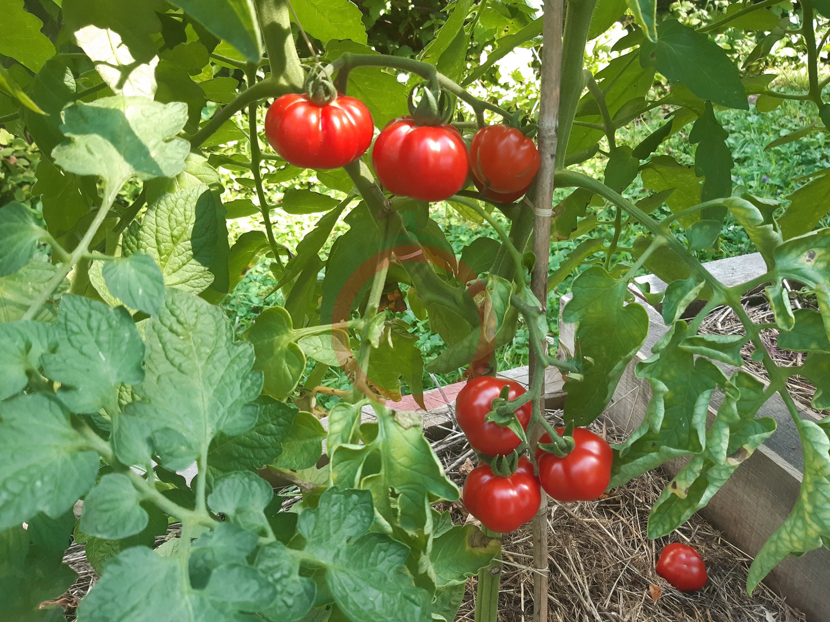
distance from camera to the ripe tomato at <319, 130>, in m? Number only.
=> 0.541
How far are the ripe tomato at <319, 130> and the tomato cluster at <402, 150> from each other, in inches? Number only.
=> 1.9
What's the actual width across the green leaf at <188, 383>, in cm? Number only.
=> 5.9
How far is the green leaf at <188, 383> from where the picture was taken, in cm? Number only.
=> 46.4
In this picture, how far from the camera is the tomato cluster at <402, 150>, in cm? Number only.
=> 55.5
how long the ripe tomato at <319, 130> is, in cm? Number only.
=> 6.1
